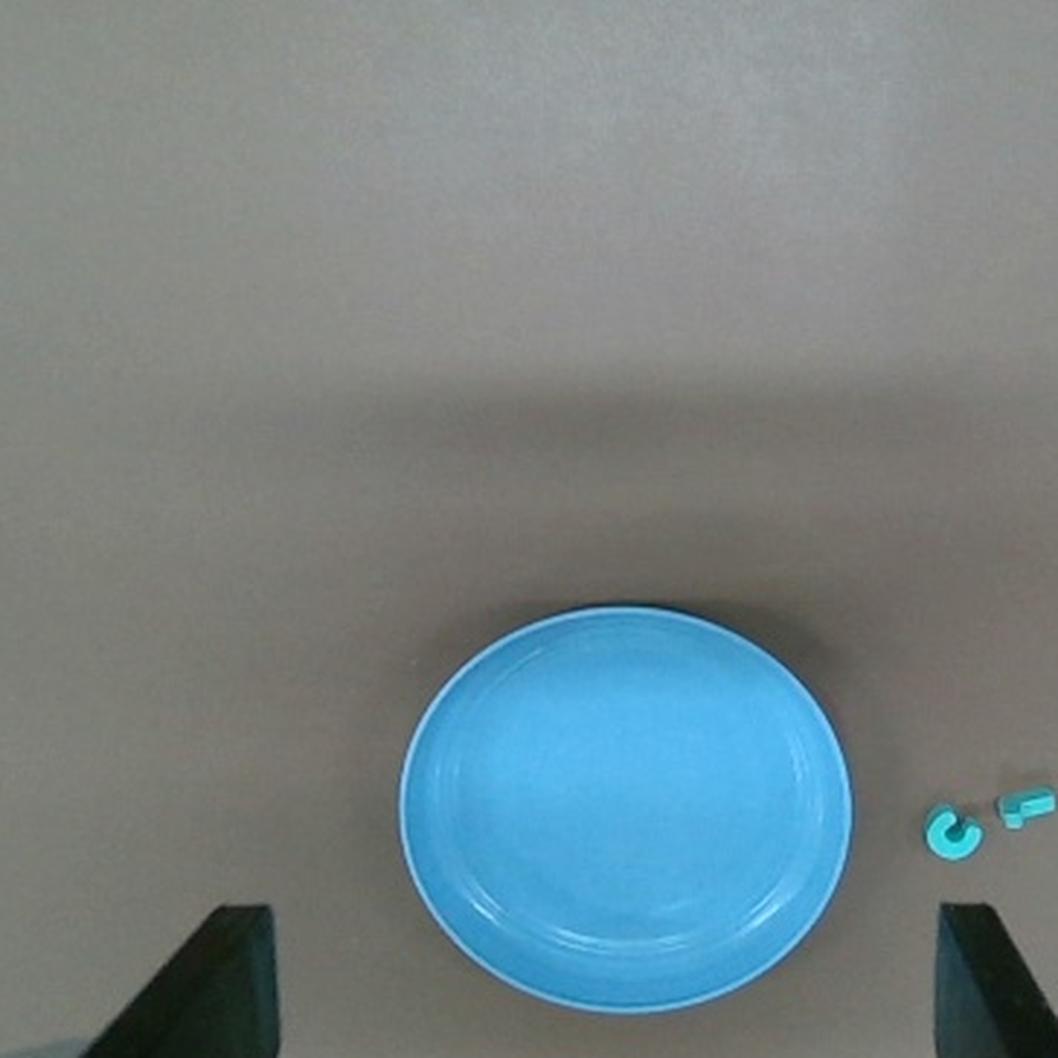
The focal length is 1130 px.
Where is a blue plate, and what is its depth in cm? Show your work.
Location: (629, 794)
Edge pixels: (402, 809), (850, 809)
Span in pixels = 850 − 402 = 448 px
Actual span ≈ 19.7 cm
Distance = focal length × actual span ÷ span in pixels = 1130 × 19.7 ÷ 448 = 49.7 cm
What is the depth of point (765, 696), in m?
0.497
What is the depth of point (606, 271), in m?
0.460
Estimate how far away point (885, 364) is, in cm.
47.0
